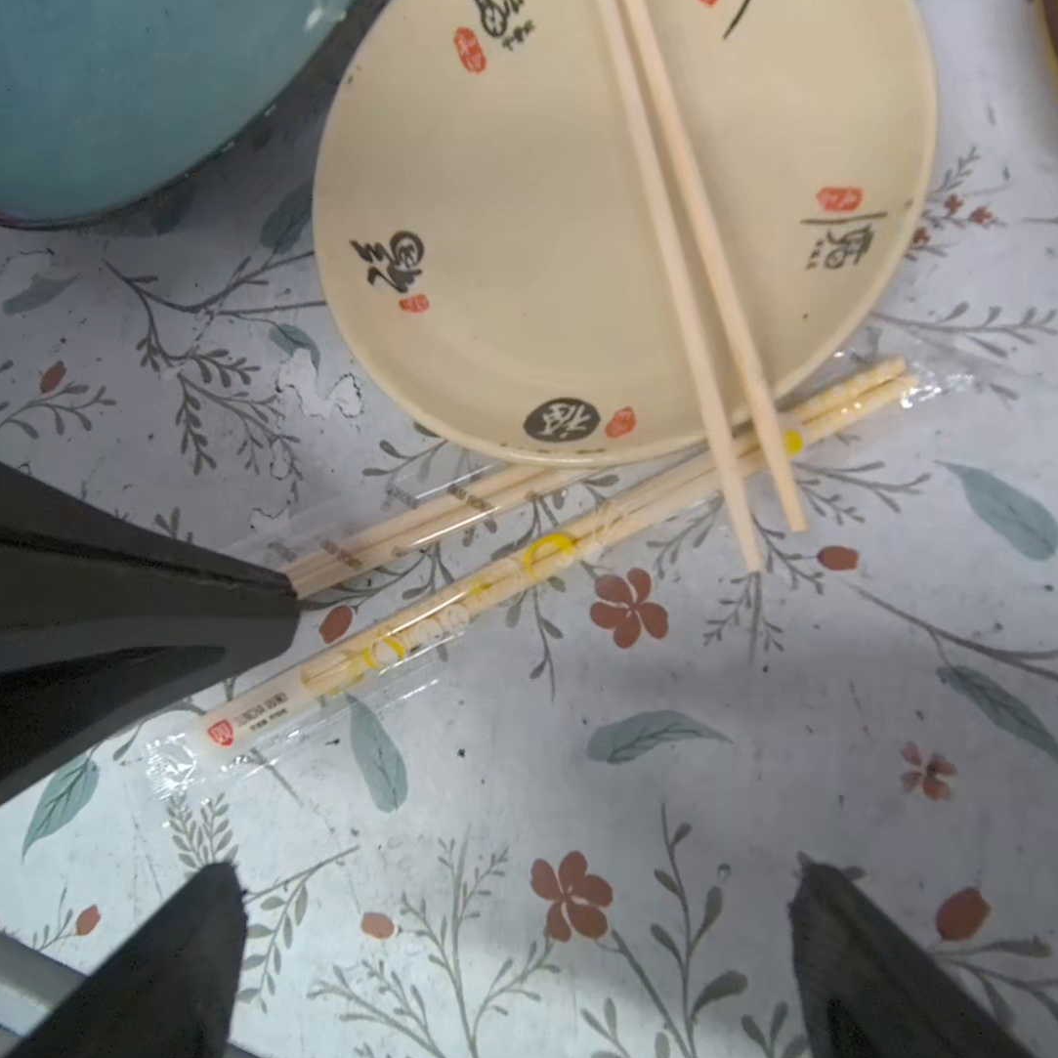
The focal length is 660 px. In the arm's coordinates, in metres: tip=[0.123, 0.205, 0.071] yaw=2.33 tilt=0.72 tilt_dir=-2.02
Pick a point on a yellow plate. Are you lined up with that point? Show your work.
Yellow plate: pixel (486, 245)
Spot straight below the gripper: (604, 820)
Gap right in the image ≈ -0.028 m
Gap up in the image ≈ 0.140 m
Image right, in the arm's axes = (cos(yaw), sin(yaw)) = (cos(2.33), sin(2.33)) = (-0.688, 0.725)
Image up, in the arm's axes = (-sin(yaw), cos(yaw)) = (-0.725, -0.688)
Move = gap right × image right + gap up × image up = -0.028 × (-0.688, 0.725) + 0.140 × (-0.725, -0.688) = (-0.082, -0.117) m
Target = tip + move = (0.123, 0.205) + (-0.082, -0.117) = (0.041, 0.088) m
Length of the move = √((-0.082)² + (-0.117)²) = 0.143 m
Lined up (within 0.02 m)? 0.143 ≥ 0.02, so no
